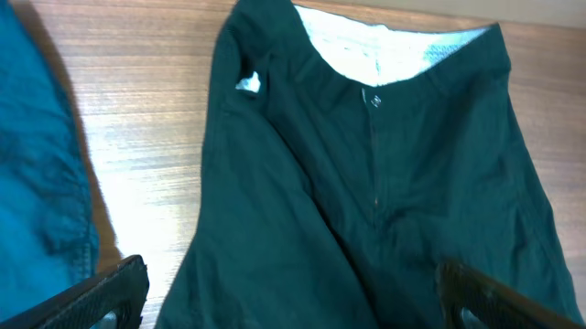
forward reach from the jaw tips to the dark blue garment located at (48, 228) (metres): 0.13
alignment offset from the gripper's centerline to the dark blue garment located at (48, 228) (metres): left: 0.21, down: 0.09
